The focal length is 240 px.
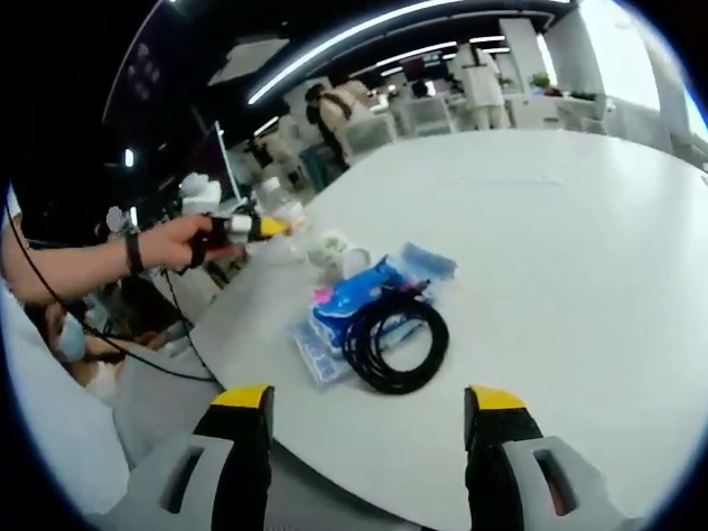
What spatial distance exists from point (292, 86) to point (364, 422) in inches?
204.34

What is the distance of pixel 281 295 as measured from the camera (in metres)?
0.419

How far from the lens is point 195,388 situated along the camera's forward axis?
0.305 meters

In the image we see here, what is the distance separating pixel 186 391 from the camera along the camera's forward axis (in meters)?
0.303

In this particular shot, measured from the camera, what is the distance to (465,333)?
0.220 m

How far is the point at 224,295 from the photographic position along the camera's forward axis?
0.538m

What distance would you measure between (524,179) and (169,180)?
4940mm

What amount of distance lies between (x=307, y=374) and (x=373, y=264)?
19.3 cm

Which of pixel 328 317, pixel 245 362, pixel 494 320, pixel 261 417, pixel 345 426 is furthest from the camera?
pixel 245 362

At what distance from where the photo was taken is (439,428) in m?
0.158

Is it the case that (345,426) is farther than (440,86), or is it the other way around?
(440,86)

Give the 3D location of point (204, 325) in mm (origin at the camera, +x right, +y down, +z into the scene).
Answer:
(-356, 137, 469)

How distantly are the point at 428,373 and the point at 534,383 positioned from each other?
104mm

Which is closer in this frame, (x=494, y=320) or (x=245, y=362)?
(x=494, y=320)

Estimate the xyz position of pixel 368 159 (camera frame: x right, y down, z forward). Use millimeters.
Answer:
(59, -470, 978)

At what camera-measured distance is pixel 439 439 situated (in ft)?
0.492

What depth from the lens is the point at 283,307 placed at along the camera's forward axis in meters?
0.386

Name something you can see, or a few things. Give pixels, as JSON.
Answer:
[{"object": "white table", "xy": [576, 221]}]
